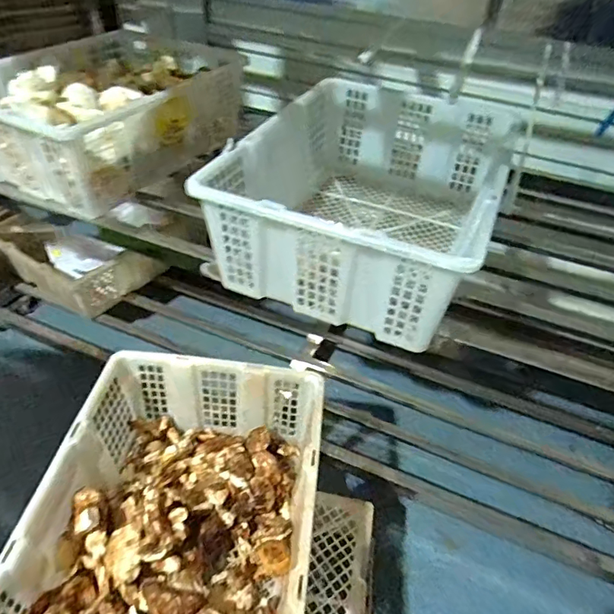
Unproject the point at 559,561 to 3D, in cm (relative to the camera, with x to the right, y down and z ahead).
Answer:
(46.4, 46.8, 87.5)

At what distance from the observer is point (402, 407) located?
1144mm

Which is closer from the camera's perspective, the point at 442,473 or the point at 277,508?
the point at 277,508

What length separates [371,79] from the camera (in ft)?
3.718

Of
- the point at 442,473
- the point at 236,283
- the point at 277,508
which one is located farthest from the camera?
the point at 442,473

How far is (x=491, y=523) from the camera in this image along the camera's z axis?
929 mm

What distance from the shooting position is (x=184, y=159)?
959mm

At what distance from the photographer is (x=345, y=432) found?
3.536 ft

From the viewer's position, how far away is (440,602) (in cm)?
83.9

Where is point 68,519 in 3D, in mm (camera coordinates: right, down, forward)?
(-322, 286, 643)

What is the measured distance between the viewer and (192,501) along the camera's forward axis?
70.9cm

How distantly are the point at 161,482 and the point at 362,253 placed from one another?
0.490 meters

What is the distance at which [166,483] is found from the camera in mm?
747

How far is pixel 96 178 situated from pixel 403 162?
1.810 feet

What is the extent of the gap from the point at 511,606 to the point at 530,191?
848mm

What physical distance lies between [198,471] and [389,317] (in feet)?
1.349

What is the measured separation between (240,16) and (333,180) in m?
0.625

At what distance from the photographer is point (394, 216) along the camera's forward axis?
0.858 meters

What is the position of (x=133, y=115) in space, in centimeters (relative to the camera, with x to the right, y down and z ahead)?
(-28.6, -31.5, 78.5)

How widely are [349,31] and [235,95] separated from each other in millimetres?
346

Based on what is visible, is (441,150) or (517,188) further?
(517,188)

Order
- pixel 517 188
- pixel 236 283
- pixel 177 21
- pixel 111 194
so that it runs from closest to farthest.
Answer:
pixel 236 283 < pixel 111 194 < pixel 517 188 < pixel 177 21

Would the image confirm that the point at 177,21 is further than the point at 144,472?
Yes
